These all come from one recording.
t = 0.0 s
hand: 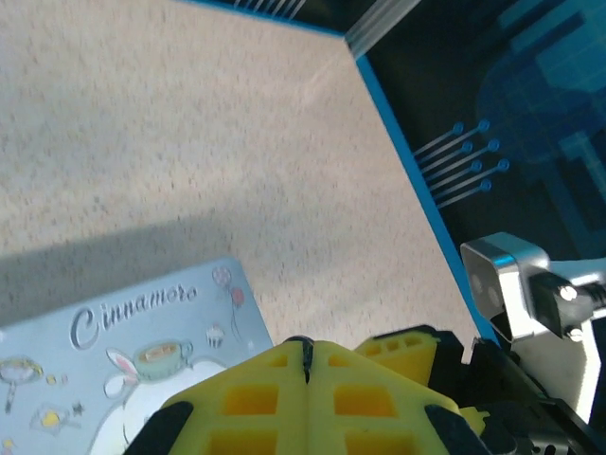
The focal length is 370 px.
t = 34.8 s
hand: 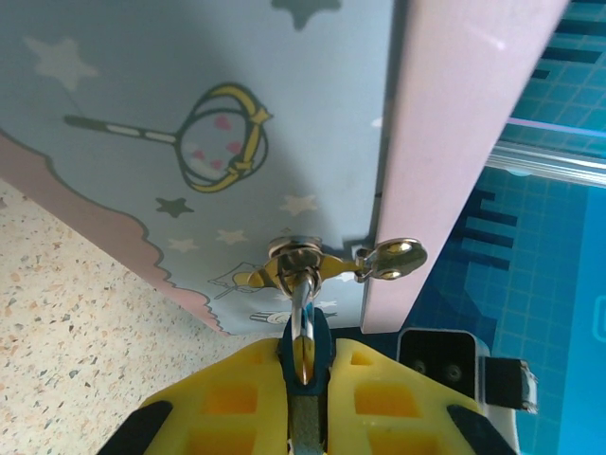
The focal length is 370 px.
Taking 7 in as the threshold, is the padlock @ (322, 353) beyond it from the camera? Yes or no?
no
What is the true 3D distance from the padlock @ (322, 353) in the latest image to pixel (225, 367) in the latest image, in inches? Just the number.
0.8
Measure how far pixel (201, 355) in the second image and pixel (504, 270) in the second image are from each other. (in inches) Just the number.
23.1
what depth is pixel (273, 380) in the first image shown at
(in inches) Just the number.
2.8
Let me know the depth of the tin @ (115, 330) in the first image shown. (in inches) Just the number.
8.8
